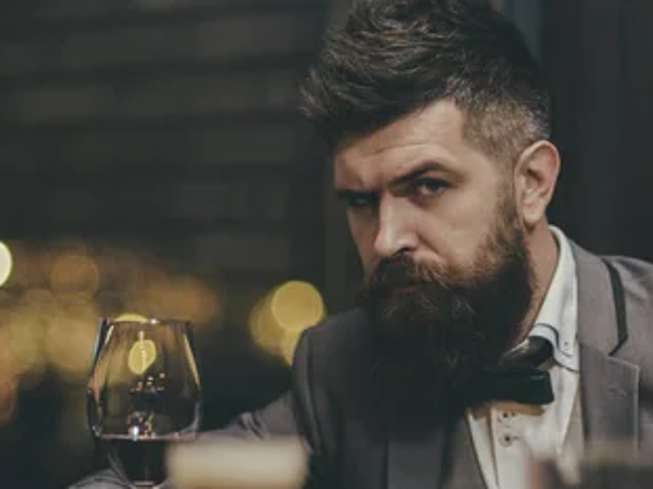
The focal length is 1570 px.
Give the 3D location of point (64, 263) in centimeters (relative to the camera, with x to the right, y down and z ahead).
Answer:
(-63, 5, 381)

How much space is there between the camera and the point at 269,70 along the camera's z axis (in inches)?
136

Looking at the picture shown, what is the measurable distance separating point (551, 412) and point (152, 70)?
185 cm

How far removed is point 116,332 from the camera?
1.44 meters

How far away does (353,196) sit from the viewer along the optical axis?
2107 mm

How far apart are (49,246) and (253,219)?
65 cm

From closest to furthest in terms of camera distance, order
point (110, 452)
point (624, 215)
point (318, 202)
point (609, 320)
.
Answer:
point (110, 452)
point (609, 320)
point (624, 215)
point (318, 202)

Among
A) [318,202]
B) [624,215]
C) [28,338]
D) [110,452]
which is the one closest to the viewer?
[110,452]

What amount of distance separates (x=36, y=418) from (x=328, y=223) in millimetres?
988

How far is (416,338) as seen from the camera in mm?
2076

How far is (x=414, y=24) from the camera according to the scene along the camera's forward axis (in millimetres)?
2145

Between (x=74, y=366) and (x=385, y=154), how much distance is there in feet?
6.35

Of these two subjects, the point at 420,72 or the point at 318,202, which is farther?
the point at 318,202

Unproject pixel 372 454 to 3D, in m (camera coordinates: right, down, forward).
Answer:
(0.06, 0.29, 2.12)

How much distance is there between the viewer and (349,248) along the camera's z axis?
2.88 metres

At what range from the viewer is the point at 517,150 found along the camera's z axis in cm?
222

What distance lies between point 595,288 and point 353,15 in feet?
1.63

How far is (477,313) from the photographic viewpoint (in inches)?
83.3

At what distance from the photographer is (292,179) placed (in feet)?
11.1

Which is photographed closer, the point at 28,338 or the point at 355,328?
the point at 355,328

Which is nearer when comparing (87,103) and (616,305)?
(616,305)

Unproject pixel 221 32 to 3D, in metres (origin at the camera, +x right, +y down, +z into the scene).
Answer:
(-0.23, -0.47, 3.53)

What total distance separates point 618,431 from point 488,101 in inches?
19.2
